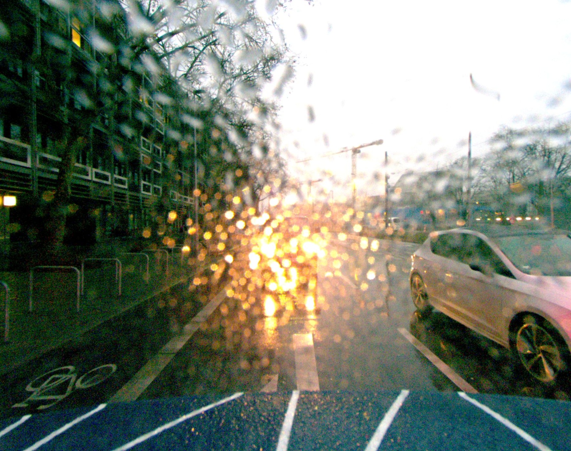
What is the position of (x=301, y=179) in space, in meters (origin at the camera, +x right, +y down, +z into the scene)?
(3.28, -8.89, 63.50)

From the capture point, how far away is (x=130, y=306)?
7.17 meters

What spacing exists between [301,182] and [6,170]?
50764 mm

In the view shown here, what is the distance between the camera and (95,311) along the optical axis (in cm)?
668

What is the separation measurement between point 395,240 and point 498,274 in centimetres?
2268

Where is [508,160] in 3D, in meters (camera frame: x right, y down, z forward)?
(38.74, -11.16, 54.58)

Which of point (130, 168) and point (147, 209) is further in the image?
point (147, 209)

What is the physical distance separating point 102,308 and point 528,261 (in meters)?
7.86

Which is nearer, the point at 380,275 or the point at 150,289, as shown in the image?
the point at 150,289

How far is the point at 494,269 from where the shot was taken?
16.8 ft

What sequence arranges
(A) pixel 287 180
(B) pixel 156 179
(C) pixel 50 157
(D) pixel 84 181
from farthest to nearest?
(A) pixel 287 180, (B) pixel 156 179, (D) pixel 84 181, (C) pixel 50 157

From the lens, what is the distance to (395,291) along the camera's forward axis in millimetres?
7583

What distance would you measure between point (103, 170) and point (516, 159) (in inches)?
2421

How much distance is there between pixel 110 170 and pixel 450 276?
2512 cm

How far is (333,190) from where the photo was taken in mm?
67721

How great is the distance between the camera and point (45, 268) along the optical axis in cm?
1119

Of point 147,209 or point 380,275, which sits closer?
point 380,275

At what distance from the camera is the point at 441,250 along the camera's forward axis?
499 centimetres

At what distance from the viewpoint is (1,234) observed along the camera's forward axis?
16.5 m

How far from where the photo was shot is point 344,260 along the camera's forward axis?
13986 mm

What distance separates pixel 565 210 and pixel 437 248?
5934cm

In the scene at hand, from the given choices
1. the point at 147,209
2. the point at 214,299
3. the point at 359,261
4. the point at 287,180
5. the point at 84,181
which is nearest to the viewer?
the point at 214,299

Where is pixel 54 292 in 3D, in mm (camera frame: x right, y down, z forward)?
(-5849, 1714, 8442)
